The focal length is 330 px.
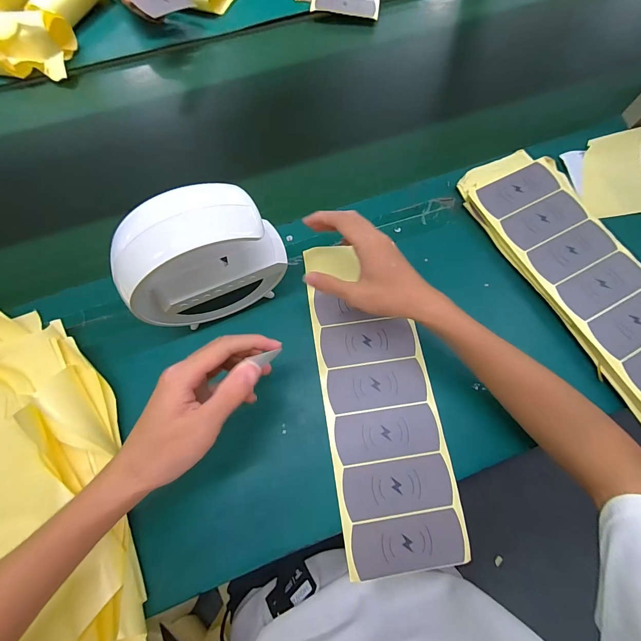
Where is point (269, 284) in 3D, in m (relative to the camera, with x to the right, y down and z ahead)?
(-0.054, -0.039, 0.348)

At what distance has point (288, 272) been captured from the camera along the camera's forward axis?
0.402m

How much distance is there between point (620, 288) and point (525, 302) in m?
0.099

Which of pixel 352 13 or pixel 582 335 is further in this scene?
pixel 352 13

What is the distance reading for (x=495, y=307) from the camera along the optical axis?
1.309 ft

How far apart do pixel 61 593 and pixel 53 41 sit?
71.6cm

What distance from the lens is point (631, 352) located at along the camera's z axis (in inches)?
13.59

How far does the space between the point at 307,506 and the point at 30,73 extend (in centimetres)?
75.9

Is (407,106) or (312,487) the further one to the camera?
(407,106)

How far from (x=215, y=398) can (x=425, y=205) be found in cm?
37.0

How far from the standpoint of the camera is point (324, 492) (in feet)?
1.059

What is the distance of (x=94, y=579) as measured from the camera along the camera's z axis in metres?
0.280

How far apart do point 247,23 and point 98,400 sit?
2.134 feet

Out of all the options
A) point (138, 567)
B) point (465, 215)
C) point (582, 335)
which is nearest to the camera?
point (138, 567)

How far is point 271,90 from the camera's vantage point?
554 mm

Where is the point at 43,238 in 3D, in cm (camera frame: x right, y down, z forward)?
(-47.1, -14.0, 55.2)

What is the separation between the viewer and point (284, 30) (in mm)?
560

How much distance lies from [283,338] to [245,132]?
40.6cm

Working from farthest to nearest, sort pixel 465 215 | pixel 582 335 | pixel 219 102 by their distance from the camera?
pixel 219 102, pixel 465 215, pixel 582 335

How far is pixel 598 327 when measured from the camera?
0.357 m

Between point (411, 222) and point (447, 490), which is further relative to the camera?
point (411, 222)

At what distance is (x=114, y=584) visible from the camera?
28.0 cm

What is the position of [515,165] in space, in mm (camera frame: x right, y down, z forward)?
(262, -208, 438)
